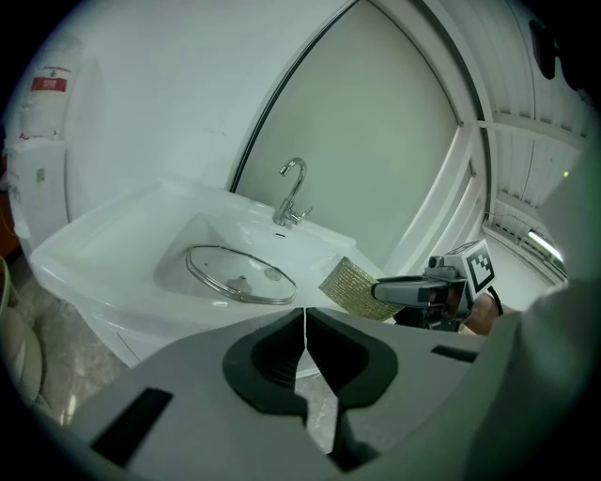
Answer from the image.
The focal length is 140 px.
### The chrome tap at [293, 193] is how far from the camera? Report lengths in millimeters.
551 mm

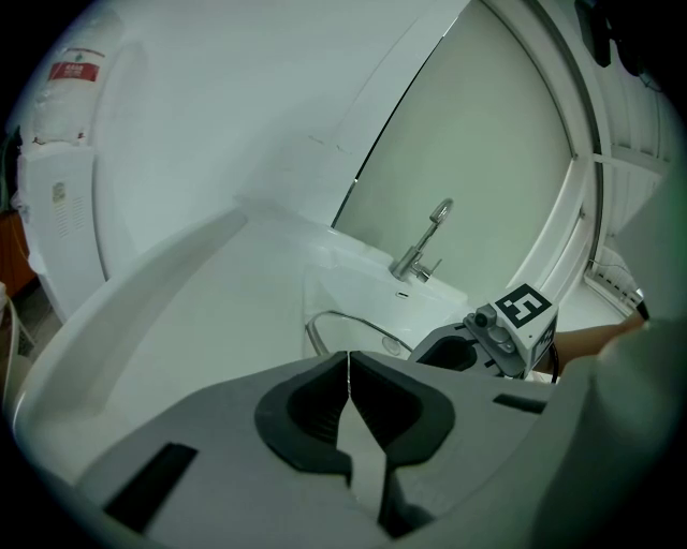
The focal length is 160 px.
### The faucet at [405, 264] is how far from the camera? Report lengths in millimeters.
488 mm

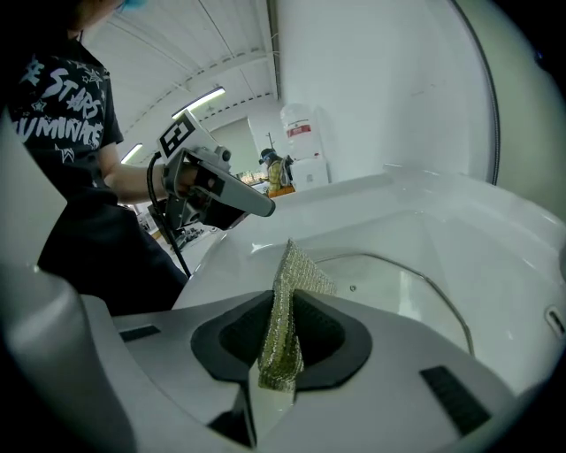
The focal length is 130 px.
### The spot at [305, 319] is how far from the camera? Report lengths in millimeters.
86 mm

